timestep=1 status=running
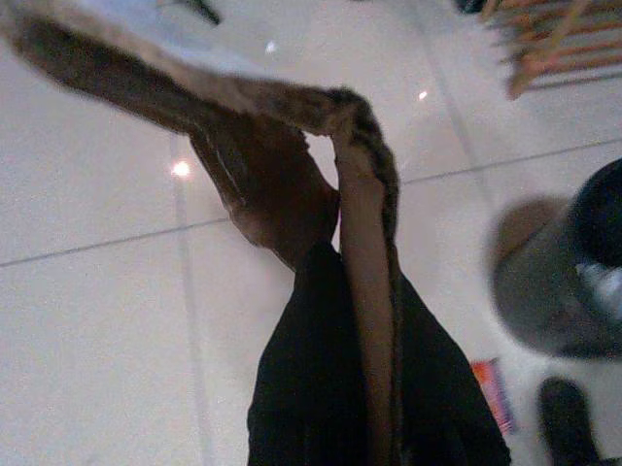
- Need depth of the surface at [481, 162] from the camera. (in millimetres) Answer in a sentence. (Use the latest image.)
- It's about 711mm away.
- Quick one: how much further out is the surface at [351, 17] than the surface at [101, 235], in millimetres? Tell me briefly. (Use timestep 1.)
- About 131mm further away.
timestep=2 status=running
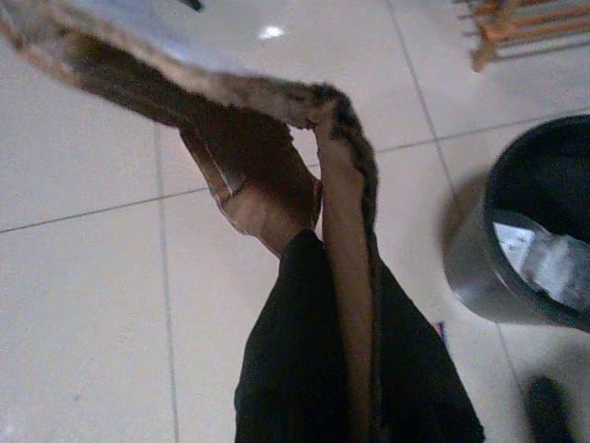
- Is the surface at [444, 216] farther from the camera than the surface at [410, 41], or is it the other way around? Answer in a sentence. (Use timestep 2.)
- It's the surface at [410, 41].
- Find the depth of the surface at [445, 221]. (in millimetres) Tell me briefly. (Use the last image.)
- Approximately 650mm.
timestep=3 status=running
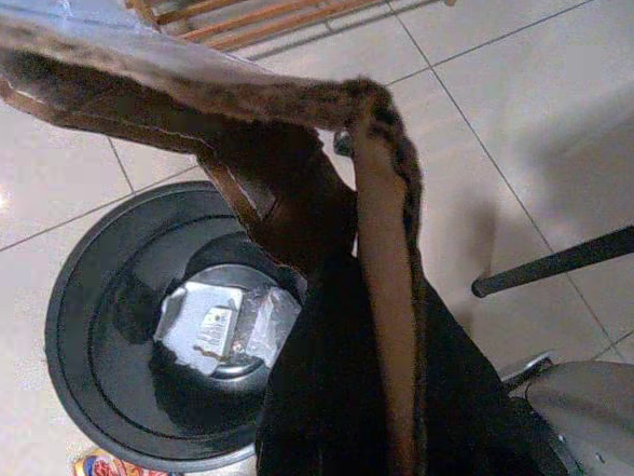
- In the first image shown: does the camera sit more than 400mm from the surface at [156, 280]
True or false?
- true
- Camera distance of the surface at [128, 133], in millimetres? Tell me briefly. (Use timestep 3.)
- Depth: 87mm.
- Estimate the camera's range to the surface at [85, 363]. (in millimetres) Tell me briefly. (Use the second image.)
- About 651mm.
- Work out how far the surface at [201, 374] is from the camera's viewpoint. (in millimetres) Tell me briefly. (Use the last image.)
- Looks like 581mm.
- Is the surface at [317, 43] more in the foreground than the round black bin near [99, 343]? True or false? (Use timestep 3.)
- false
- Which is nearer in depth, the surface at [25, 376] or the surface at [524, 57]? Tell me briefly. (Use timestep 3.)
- The surface at [25, 376], by the look of it.
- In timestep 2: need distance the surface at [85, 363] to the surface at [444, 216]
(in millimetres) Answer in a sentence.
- My estimate is 683mm.
